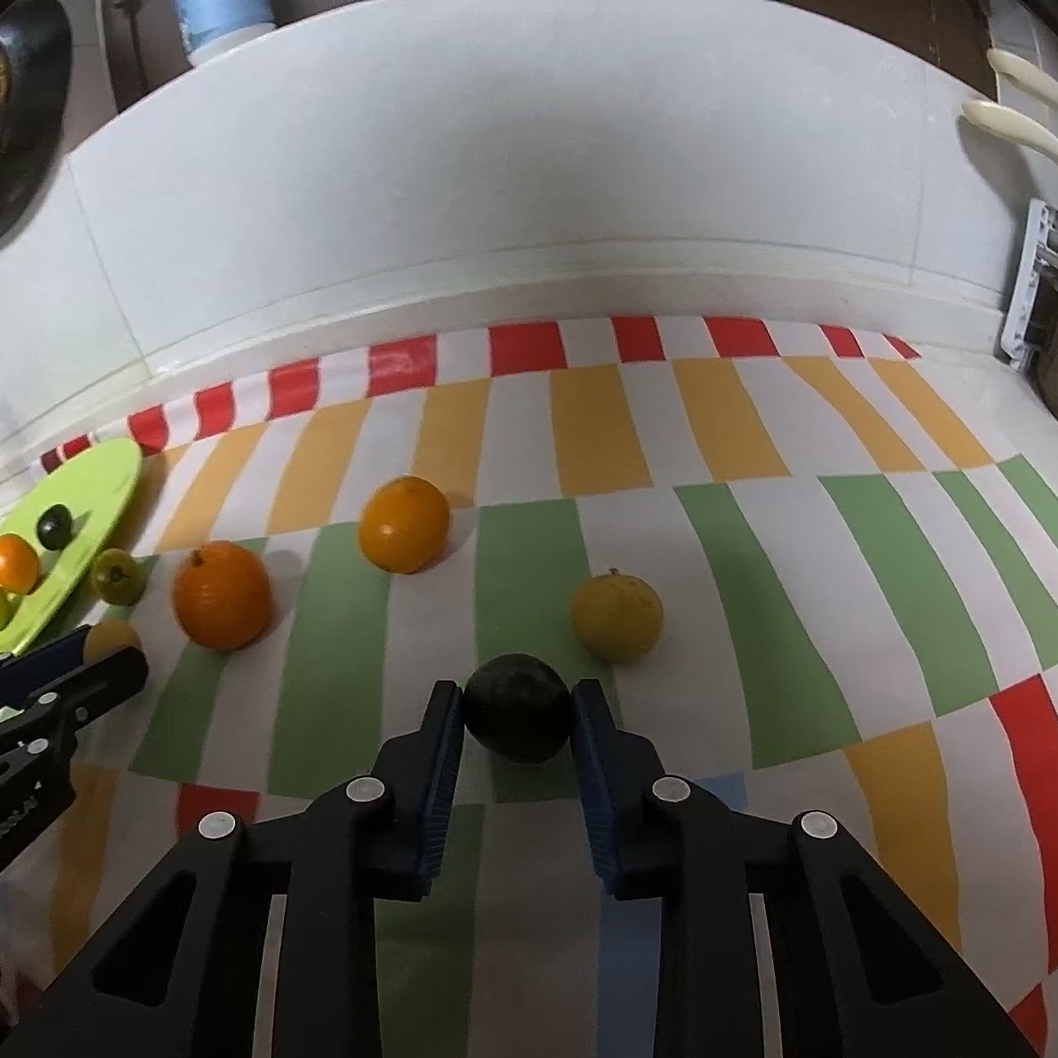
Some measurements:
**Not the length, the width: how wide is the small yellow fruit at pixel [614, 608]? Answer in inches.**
About 1.0 in.

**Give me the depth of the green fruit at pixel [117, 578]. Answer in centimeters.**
17.6 cm, roughly.

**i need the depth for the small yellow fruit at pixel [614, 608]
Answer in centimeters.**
Estimated at 13.4 cm.

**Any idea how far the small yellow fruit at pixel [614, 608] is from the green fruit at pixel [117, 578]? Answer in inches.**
Straight line: 8.4 in.

